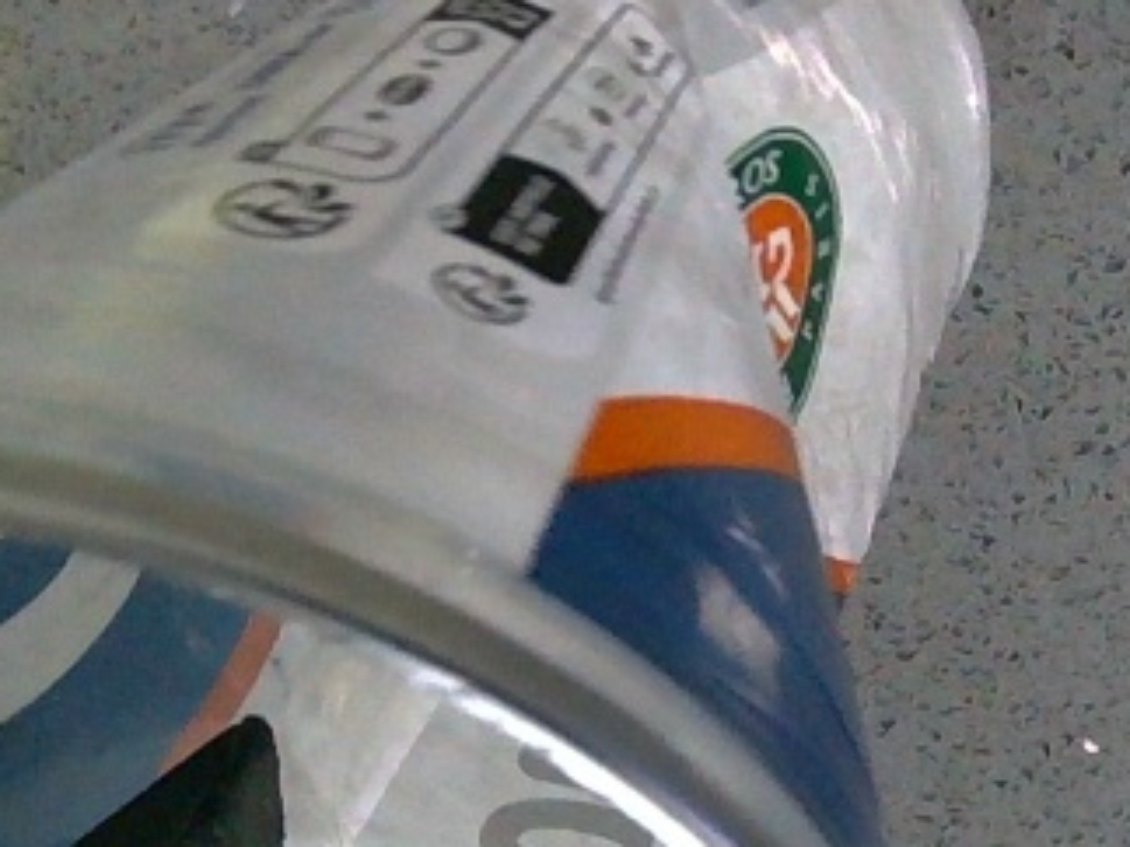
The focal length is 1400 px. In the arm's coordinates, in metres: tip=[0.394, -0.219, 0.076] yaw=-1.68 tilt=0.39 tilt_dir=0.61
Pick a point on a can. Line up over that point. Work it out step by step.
Can: at (470, 250)
Where the gripper would land: (982, 411)
Gap right in the picture ~ -0.021 m
Gap up in the picture ~ 0.038 m
Picture right, in the arm's axes = (cos(yaw), sin(yaw)) = (cos(-1.68), sin(-1.68)) = (-0.109, -0.994)
Picture up, in the arm's axes = (-sin(yaw), cos(yaw)) = (0.994, -0.109)
Move = gap right * picture right + gap up * picture up = -0.021 * (-0.109, -0.994) + 0.038 * (0.994, -0.109) = (0.040, 0.017) m
New position = tip + move = (0.394, -0.219) + (0.040, 0.017) = (0.434, -0.202) m
Length of the move = sqrt(0.040**2 + 0.017**2) = 0.043 m
Already lined up (within 0.02 m)? 0.043 >= 0.02, so no
